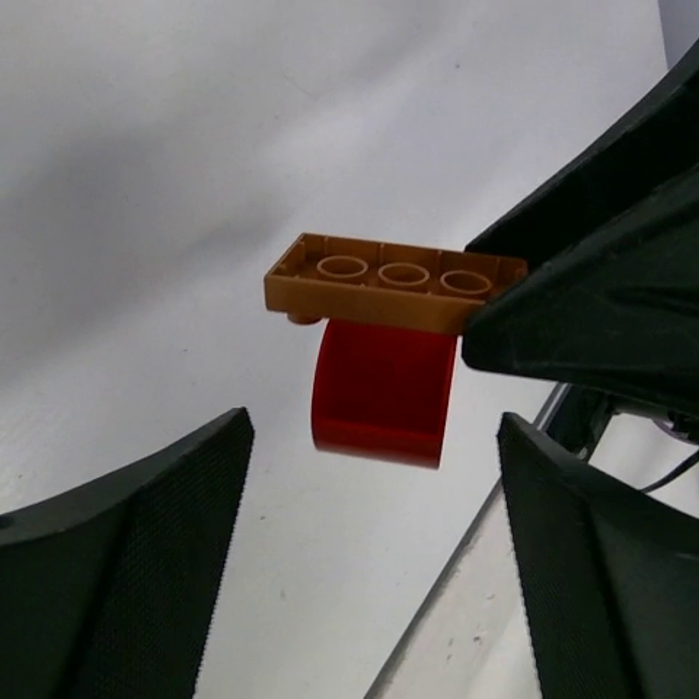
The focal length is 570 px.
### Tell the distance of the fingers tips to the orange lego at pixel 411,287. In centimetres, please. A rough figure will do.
4 cm

